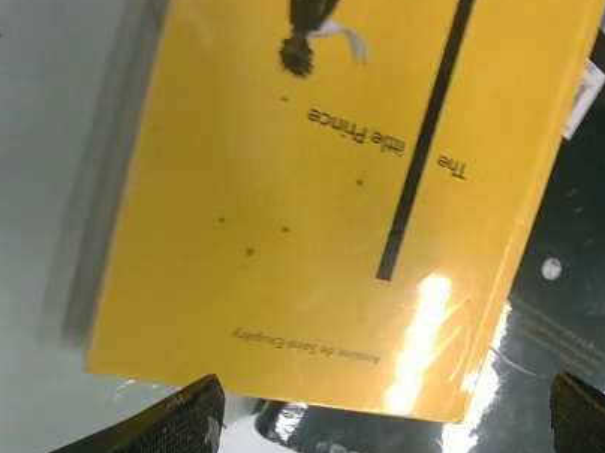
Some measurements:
Question: A cursor meant for the barcode sticker @ (592, 84) was placed on the yellow book @ (358, 100) by mistake. Which direction, as seen in this photo, corrects it: left or right?
Answer: right

Question: Measuring the gap starting at the gripper and ending at the barcode sticker @ (592, 84), which direction would the ruler point, from the camera's view, left or right?
Answer: right

